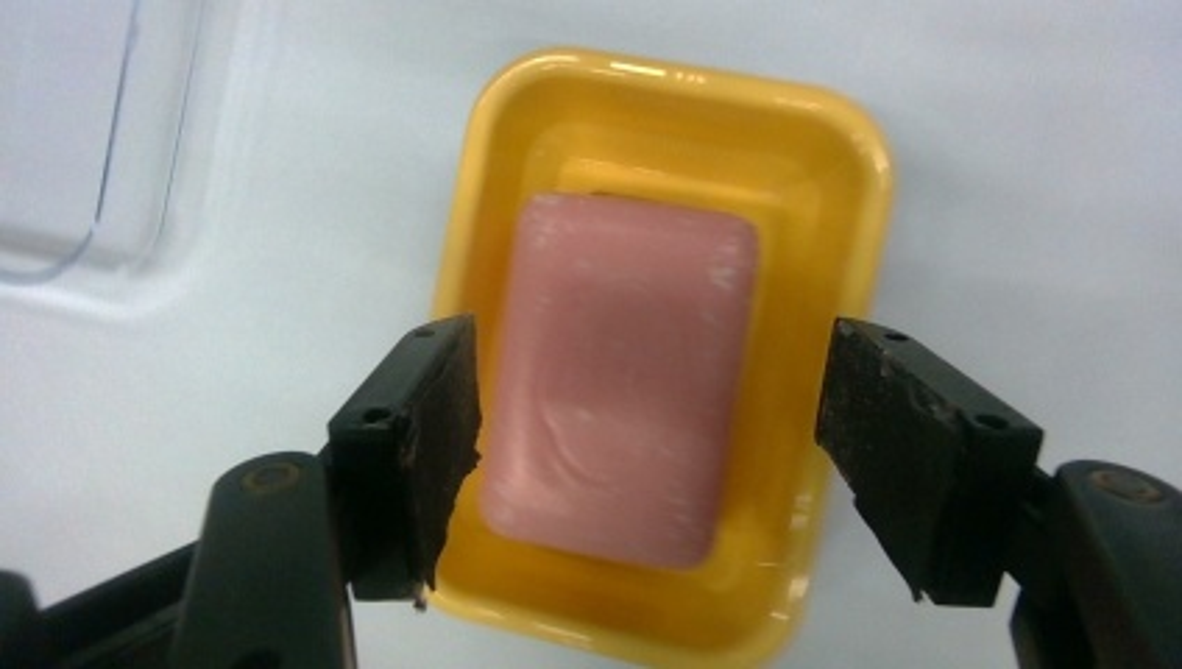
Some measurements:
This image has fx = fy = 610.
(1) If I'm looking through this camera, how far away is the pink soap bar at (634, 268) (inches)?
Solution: 4.9 in
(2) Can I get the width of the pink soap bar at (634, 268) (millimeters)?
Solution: 50 mm
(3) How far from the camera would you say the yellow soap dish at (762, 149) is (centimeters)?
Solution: 14.1 cm
